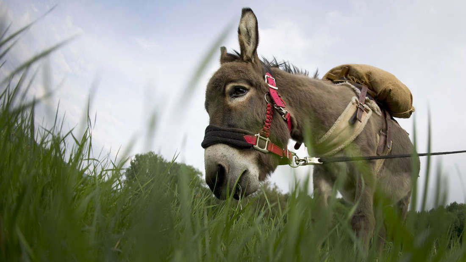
which is nearer, the beige sack seen at 378,86 or the braided red cord seen at 267,121 The braided red cord.
I'd like to know the width of the braided red cord seen at 267,121. Roughly is fine. Write numbers in words. Twenty-two millimetres.
Determine the distance from the beige sack seen at 378,86 to the red halter seen at 264,133. Roughly is fine. Write numbers in words. Seven hundred nine millimetres.
What distance separates the red halter seen at 264,133 from the camera? Roughly is fine. Write numbers in words. One thousand one hundred thirty-seven millimetres.
